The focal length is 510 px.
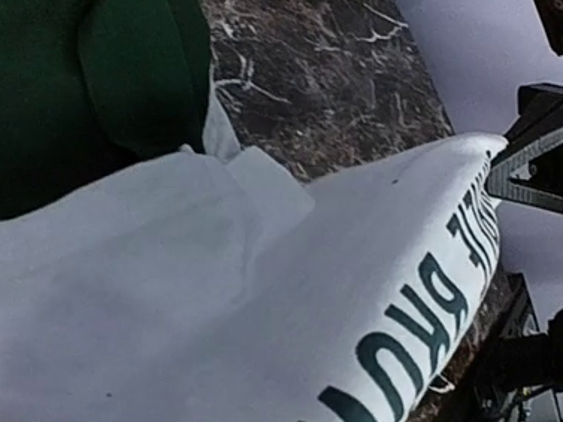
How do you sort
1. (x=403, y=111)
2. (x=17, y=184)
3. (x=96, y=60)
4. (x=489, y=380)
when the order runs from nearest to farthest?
(x=17, y=184) → (x=96, y=60) → (x=489, y=380) → (x=403, y=111)

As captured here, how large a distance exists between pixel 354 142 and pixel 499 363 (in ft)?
1.02

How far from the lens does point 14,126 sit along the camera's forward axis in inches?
8.48

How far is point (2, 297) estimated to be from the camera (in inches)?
6.35

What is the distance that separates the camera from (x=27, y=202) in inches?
8.34

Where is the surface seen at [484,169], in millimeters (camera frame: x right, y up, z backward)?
(94, 21, -225)

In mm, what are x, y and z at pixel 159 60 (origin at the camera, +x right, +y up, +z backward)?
(-69, 87, -280)

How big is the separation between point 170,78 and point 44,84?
0.251 ft

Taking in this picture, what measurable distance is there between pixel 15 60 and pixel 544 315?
79.5cm

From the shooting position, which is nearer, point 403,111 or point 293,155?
point 293,155

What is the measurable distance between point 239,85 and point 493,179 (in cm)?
20.2

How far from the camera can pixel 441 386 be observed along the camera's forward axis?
457 mm

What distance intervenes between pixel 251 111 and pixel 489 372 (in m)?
0.39

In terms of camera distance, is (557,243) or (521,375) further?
(557,243)

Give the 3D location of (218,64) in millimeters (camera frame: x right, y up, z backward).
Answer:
(-45, 107, -361)

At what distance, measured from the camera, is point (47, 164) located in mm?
224

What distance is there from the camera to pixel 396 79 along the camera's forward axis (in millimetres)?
583

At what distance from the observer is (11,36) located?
0.747 ft

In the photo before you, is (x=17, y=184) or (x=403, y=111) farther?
(x=403, y=111)

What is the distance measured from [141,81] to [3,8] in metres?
0.09

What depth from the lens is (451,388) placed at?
470 mm

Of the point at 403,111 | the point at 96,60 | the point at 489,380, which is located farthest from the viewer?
the point at 403,111

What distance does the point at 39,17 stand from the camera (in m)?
0.24
